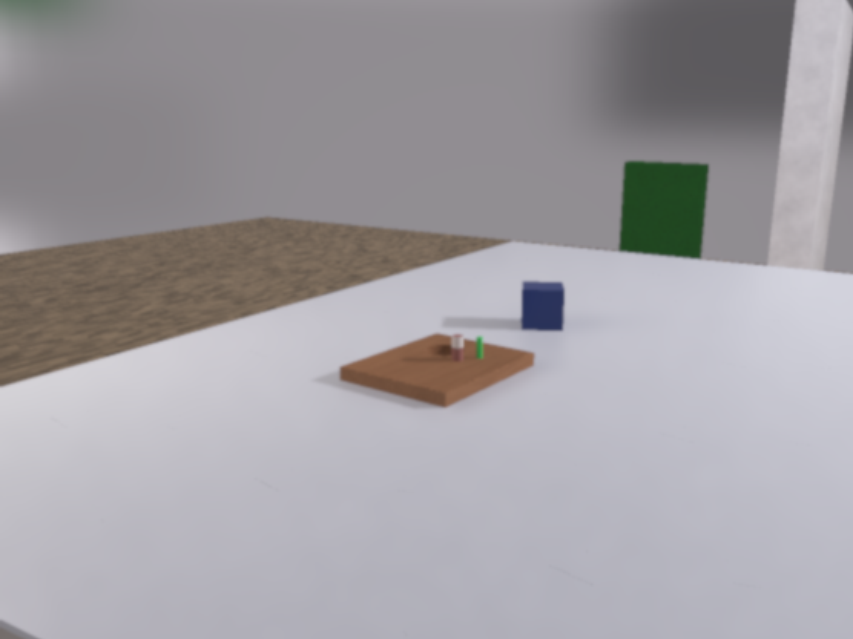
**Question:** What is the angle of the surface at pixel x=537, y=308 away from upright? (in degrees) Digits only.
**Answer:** 0

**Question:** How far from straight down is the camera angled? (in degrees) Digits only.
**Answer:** 76

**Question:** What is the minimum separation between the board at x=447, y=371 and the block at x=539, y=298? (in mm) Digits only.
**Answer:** 107

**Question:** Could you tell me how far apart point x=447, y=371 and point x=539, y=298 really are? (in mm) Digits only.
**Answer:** 221

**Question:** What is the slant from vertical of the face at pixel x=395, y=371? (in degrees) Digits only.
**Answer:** 89

